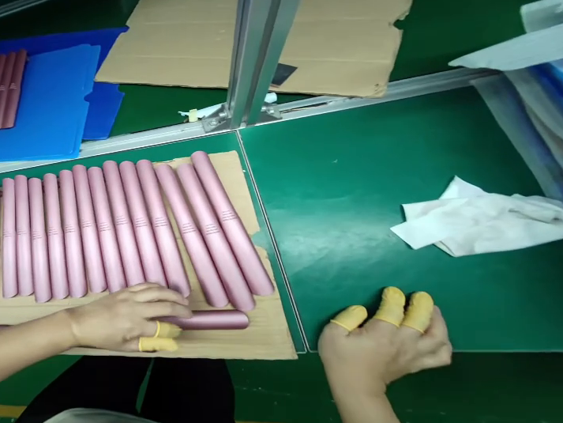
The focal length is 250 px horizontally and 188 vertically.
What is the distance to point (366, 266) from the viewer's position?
1.315 ft

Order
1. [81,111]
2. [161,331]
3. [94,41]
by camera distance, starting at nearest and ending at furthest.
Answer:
[161,331]
[81,111]
[94,41]

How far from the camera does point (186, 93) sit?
1.396ft

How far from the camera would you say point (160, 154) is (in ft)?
1.241

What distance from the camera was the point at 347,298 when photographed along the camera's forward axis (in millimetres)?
385

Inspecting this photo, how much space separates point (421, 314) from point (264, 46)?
1.321ft

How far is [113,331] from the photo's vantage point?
21.3 centimetres

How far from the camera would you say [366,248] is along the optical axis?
0.409 metres

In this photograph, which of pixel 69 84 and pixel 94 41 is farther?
pixel 94 41

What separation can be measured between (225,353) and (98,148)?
0.446 meters

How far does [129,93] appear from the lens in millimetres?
405

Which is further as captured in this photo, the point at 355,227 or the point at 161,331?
the point at 355,227

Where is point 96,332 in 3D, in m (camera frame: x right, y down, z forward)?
(-0.172, 0.170, 0.211)

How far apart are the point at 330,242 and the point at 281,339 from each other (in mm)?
169

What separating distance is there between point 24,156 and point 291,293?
0.536 m

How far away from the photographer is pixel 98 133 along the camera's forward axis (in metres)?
0.363

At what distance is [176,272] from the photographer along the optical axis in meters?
0.332

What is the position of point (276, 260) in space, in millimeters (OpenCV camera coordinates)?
(-7, 85, 377)

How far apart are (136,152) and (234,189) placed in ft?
0.608

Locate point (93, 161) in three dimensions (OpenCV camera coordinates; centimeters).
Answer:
(-28.9, -11.6, 33.8)

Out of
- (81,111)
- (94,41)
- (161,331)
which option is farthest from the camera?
(94,41)

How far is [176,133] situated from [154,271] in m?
0.304
